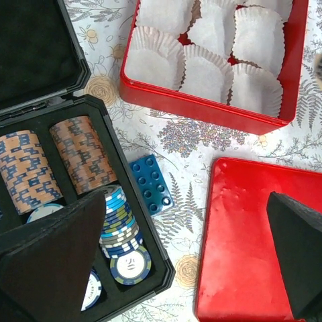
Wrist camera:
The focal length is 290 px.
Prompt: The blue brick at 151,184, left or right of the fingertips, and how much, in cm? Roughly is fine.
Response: left 4

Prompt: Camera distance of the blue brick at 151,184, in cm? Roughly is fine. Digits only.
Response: 32

